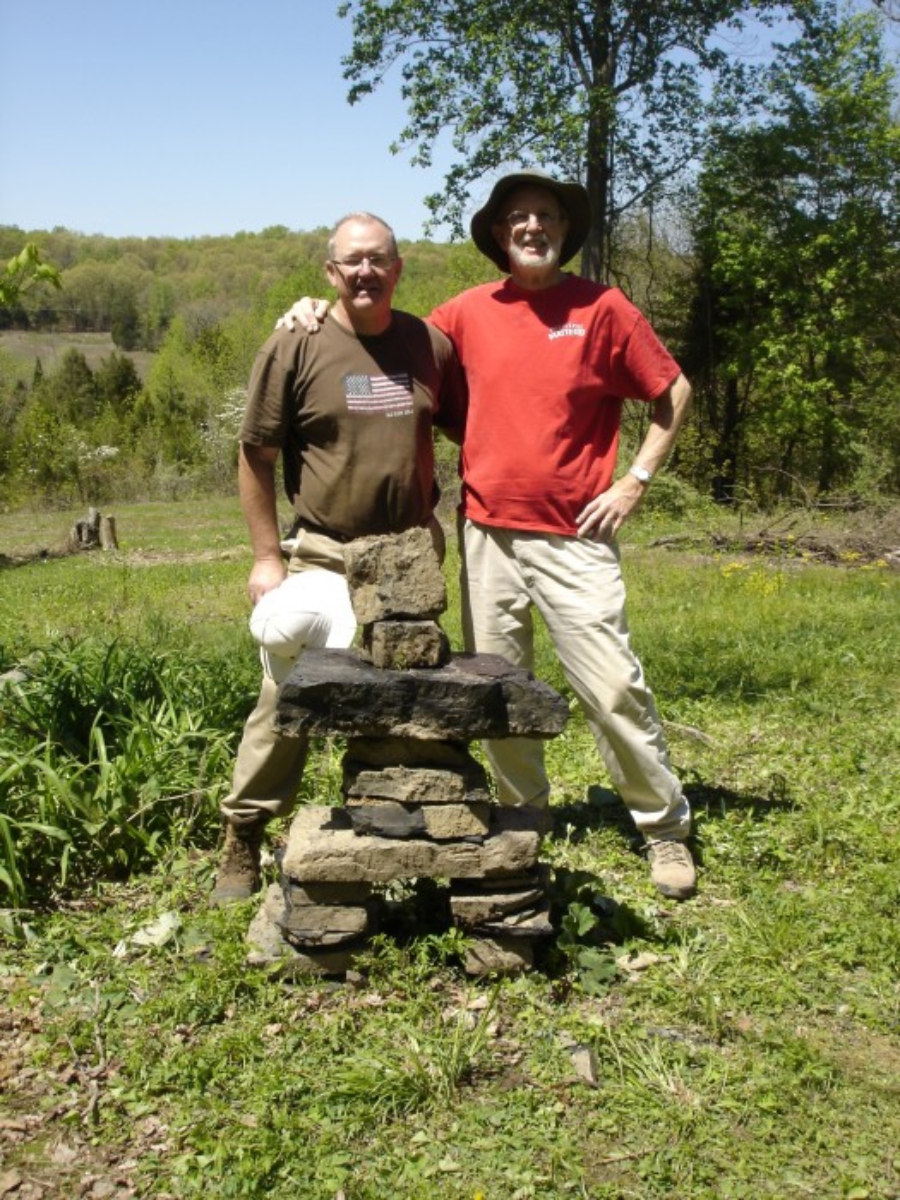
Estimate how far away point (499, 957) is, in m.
3.777
